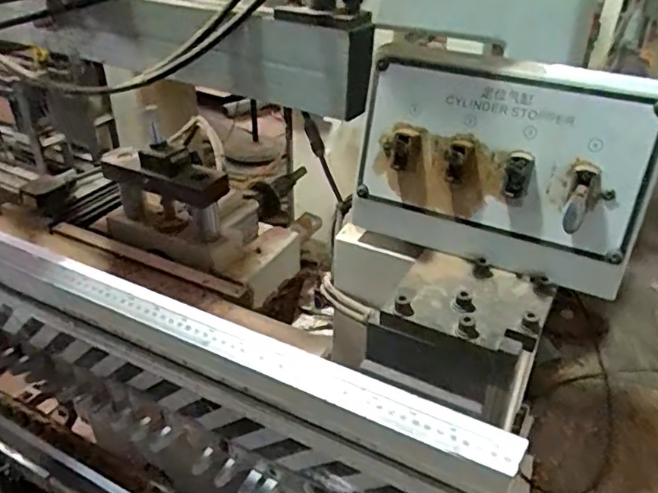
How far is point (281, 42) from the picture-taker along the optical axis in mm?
555

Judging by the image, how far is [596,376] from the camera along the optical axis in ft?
6.37

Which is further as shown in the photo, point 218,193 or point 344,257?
point 218,193

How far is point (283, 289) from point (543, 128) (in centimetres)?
68.2

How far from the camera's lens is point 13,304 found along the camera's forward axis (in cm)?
65.0

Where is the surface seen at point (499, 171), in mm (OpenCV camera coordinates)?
(133, -59, 446)

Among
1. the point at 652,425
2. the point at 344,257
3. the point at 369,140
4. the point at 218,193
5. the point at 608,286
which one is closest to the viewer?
the point at 608,286

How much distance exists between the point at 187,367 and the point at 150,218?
45.1cm

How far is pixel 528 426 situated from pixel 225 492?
1.12m

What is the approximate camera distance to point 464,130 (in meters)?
0.45

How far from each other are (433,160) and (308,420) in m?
0.24

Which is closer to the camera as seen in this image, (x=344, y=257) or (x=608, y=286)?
(x=608, y=286)

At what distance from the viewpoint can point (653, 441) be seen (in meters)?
1.76

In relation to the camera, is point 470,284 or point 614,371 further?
point 614,371

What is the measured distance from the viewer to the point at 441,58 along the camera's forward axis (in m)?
0.44

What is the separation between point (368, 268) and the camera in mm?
547

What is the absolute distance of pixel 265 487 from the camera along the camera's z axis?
0.63 m

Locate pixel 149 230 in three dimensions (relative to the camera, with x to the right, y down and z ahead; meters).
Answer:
(-0.288, -0.025, 0.921)

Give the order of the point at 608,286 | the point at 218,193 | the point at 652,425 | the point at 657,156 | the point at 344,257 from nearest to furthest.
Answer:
the point at 657,156 < the point at 608,286 < the point at 344,257 < the point at 218,193 < the point at 652,425

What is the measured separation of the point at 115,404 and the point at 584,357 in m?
1.72

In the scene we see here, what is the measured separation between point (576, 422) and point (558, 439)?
0.10m

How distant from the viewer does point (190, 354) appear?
0.52 m

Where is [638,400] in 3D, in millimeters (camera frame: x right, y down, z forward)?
(1018, 508, 1871)
